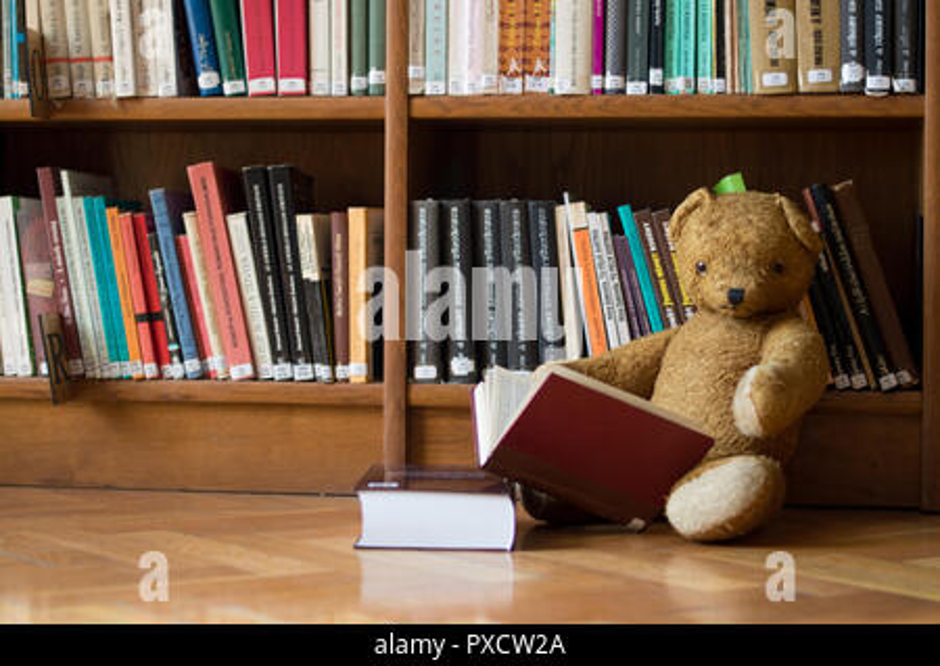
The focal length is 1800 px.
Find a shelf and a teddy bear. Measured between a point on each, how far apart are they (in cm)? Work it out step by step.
Shelf: at (669, 107), depth ≈ 219.5 cm
Teddy bear: at (727, 360), depth ≈ 207.1 cm
Offset across the image ≈ 31.1 cm
Depth offset = 219.5 - 207.1 = 12.4 cm
Straight-line distance = sqrt(offset across the image^2 + depth offset^2) = sqrt(31.1^2 + 12.4^2) = 33.5 cm
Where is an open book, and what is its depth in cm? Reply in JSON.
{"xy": [583, 441], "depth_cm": 192.3}
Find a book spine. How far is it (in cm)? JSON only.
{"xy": [220, 268], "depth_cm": 227.5}
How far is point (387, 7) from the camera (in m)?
2.231
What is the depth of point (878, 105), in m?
2.155
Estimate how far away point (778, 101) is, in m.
2.171
